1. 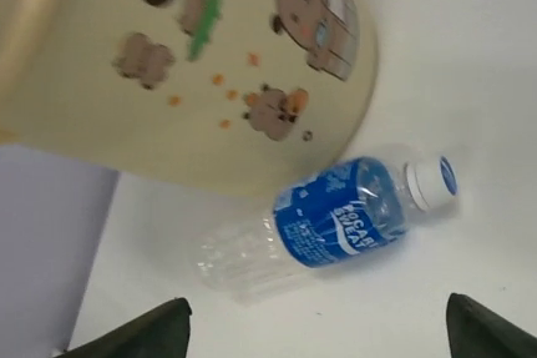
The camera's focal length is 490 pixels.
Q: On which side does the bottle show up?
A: Right.
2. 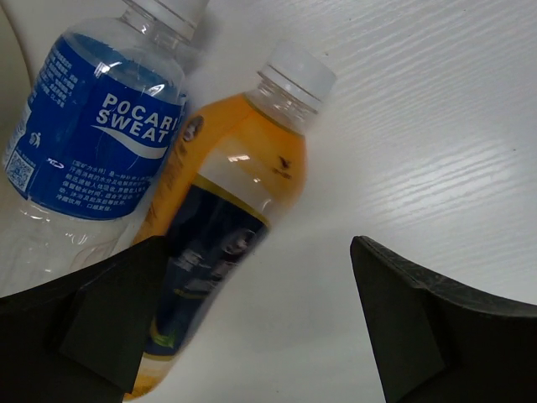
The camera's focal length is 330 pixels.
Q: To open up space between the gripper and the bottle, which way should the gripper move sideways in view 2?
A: Right.
